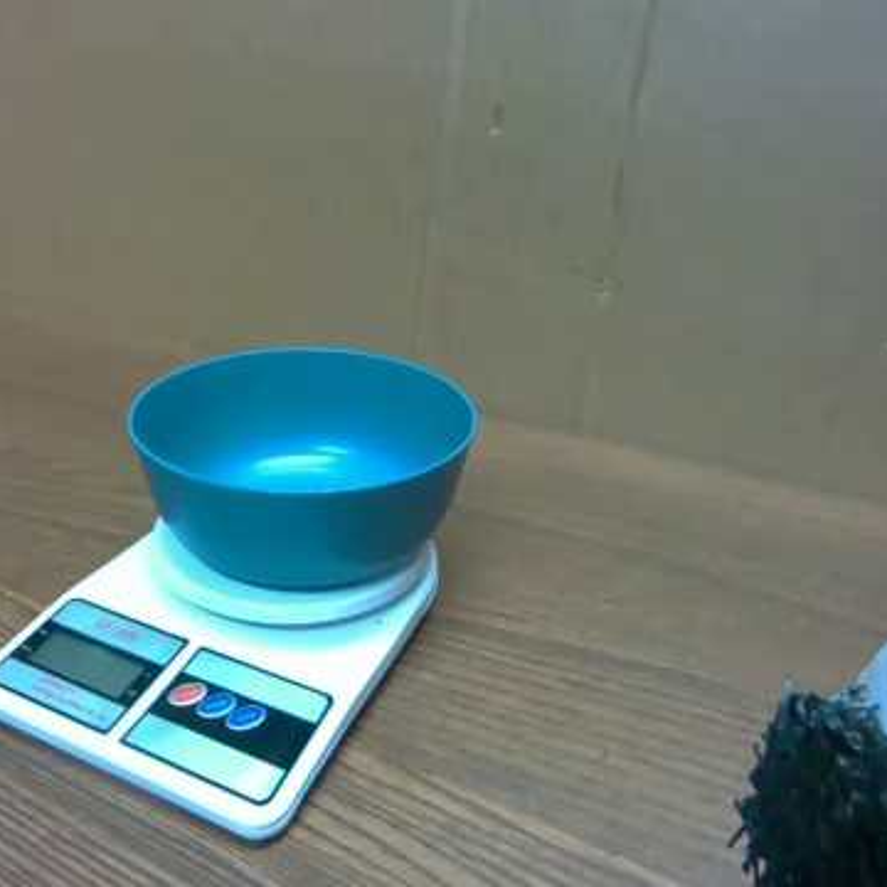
### Which answer, right or left, is the true side of the gripper where the display sits in the camera view?
left

### Ignoring the half of the frame that the display is missing from, which half remains to look at, right or left?
left

